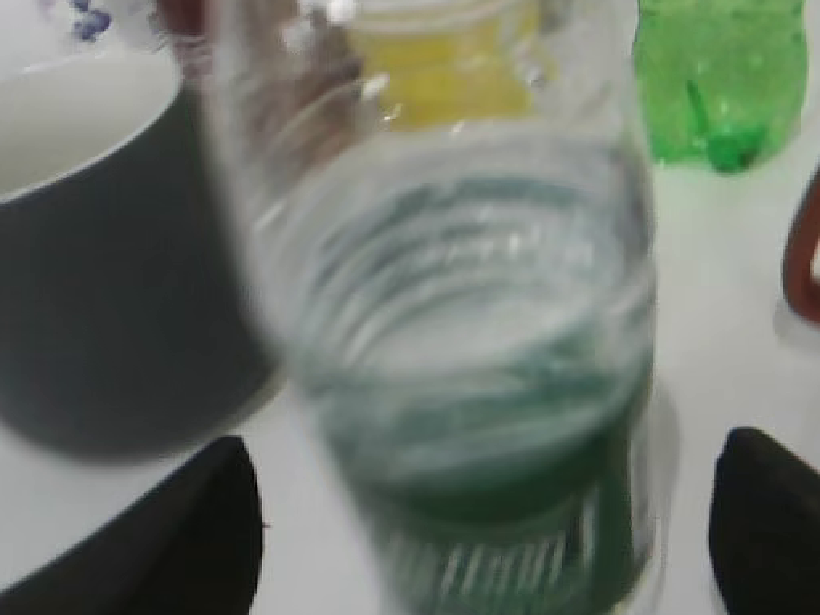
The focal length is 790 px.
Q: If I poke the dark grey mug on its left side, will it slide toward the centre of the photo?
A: yes
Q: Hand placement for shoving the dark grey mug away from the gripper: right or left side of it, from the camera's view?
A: right
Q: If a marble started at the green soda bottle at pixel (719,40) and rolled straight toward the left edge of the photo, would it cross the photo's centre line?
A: yes
